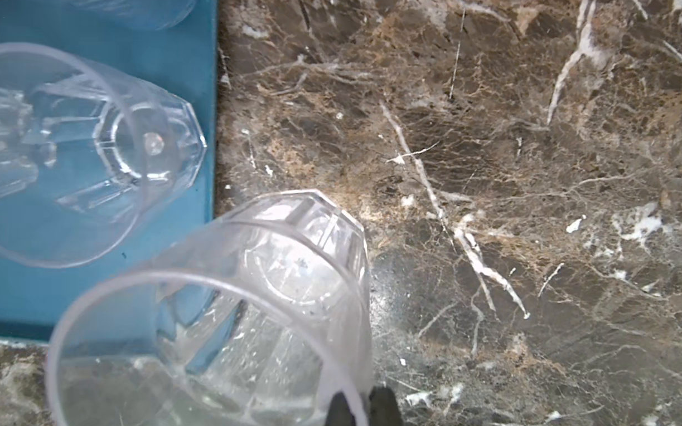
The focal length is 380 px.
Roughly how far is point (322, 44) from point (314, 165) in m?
0.070

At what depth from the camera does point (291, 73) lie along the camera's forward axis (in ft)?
0.759

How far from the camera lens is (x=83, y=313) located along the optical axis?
0.284 ft

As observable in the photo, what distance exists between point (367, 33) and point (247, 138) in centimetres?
9.7

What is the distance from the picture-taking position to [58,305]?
0.905ft

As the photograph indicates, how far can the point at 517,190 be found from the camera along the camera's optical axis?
0.785 ft

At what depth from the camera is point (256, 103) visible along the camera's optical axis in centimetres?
23.7

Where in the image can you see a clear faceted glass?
(212, 341)

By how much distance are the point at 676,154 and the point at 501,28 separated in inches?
5.46

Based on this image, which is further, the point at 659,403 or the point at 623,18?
the point at 659,403

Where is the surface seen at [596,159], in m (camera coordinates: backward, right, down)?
(-0.231, 0.166, -0.033)

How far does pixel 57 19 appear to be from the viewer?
227 millimetres

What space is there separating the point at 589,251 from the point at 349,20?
8.37 inches

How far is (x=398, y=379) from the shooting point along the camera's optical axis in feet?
0.914

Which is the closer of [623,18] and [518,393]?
[623,18]

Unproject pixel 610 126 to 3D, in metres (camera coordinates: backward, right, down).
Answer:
(-0.225, 0.172, -0.052)

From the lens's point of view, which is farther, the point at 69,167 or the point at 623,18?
the point at 69,167

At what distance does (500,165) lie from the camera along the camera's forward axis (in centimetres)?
23.6
